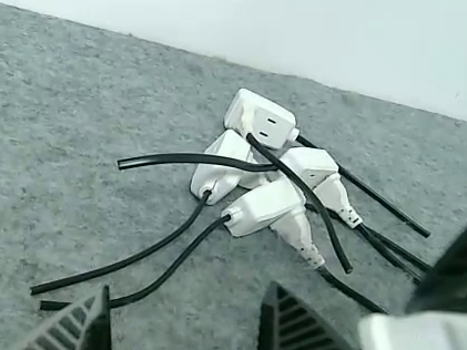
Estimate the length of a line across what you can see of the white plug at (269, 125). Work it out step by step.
Actual size ≈ 5.9 cm
Endpoints: (230, 106), (294, 138)
Size in pixels = √((294 − 230)² + (138 − 106)²) = 72 px
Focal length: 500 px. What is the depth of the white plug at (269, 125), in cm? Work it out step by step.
Depth = focal length × actual size / size in pixels = 500 × 5.9 / 72 = 41.0 cm
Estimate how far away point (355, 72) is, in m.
0.529
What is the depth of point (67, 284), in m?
0.238
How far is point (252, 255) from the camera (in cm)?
30.5
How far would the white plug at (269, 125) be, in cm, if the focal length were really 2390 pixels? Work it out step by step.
Depth = focal length × actual size / size in pixels = 2390 × 5.9 / 72 = 195.8 cm
